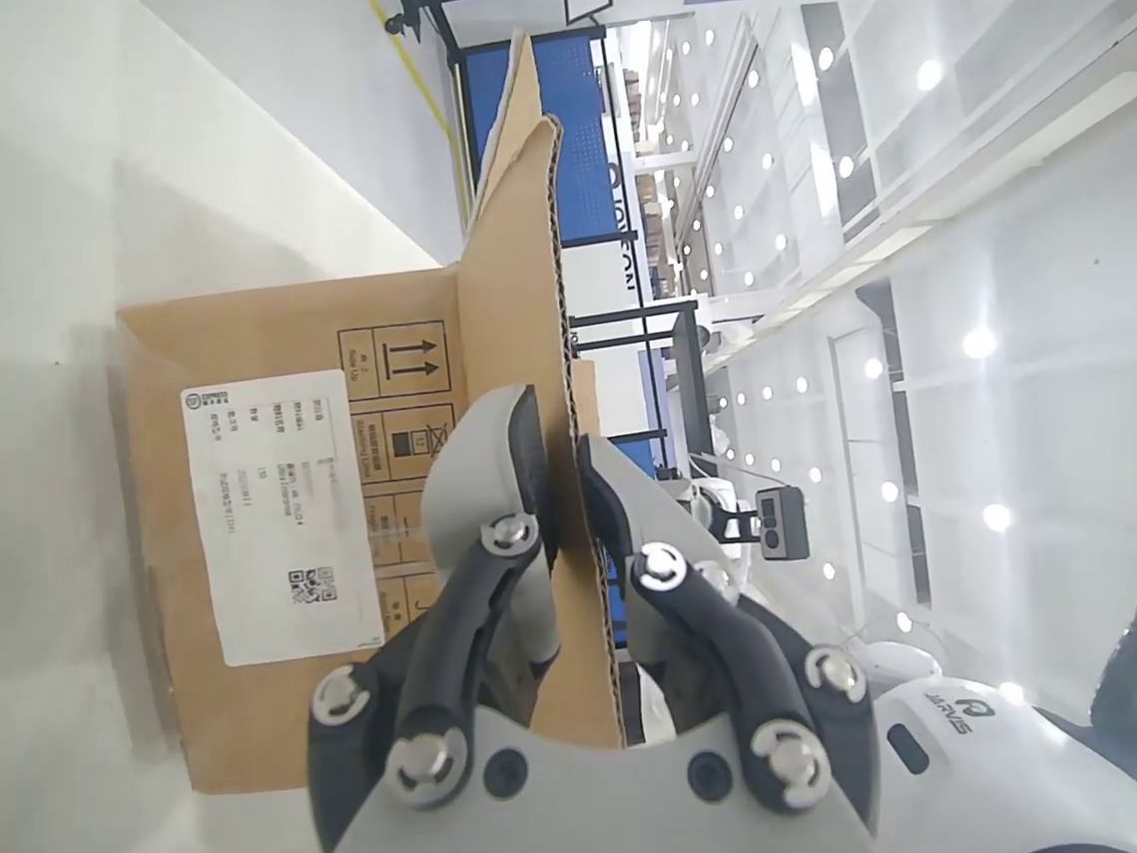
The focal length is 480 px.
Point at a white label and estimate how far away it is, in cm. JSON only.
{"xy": [268, 444], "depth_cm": 21.2}
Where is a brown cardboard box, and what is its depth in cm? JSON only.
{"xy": [414, 346], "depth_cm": 22.2}
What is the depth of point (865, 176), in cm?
479.5
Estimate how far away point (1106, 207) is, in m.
3.43
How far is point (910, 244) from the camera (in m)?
5.04
